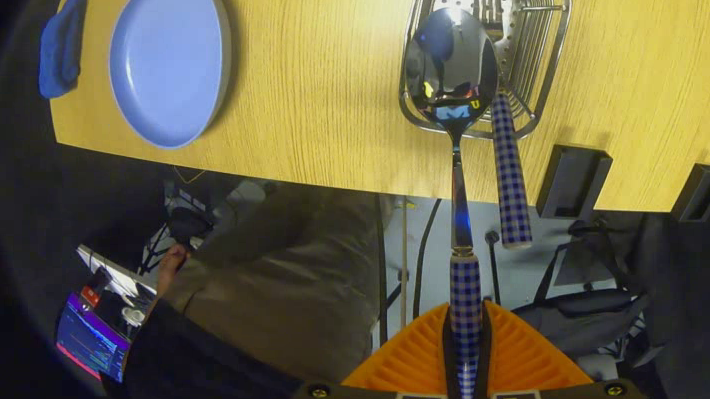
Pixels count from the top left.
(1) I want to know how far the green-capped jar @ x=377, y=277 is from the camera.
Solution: I don't see the green-capped jar anywhere in the frame.
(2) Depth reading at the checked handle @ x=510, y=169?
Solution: 13.8 cm.
